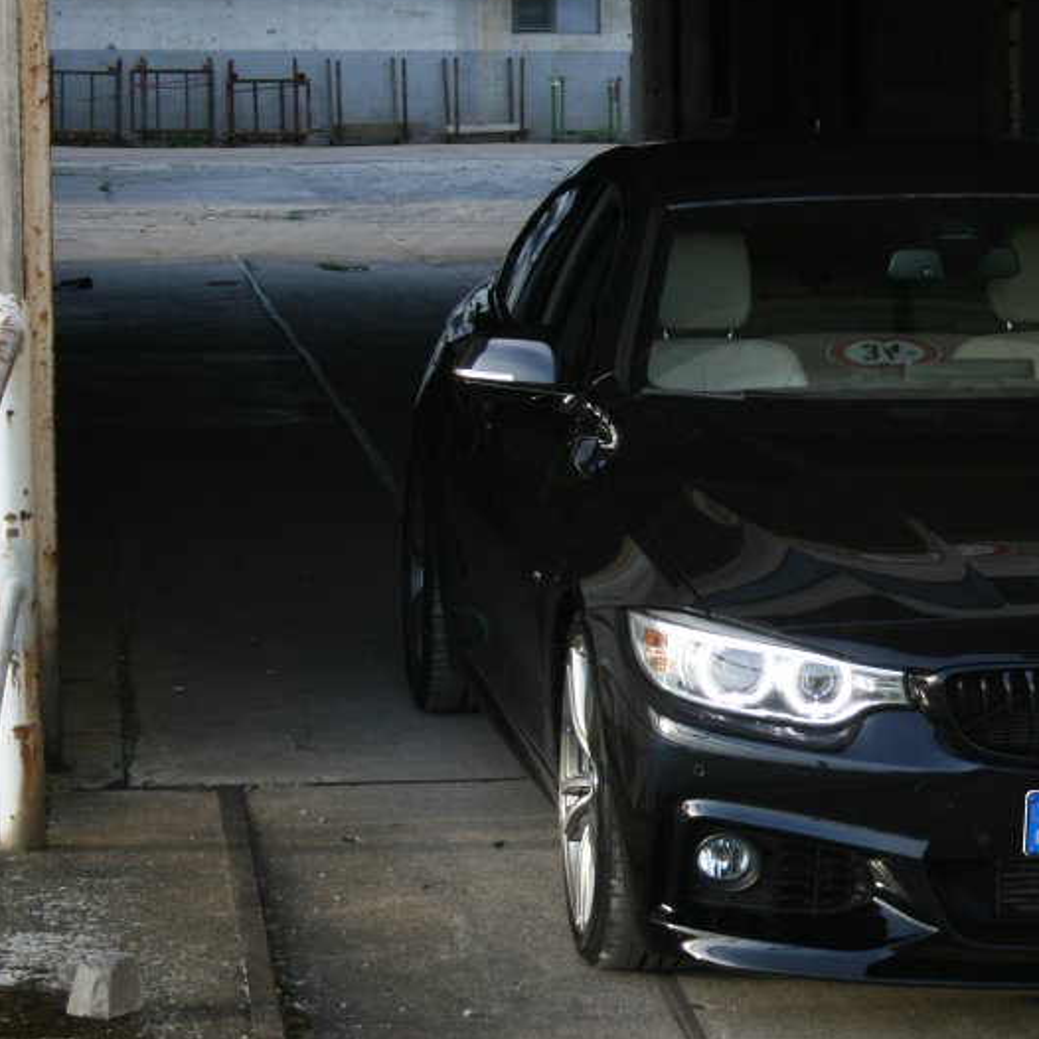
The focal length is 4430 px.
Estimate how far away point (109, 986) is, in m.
7.80
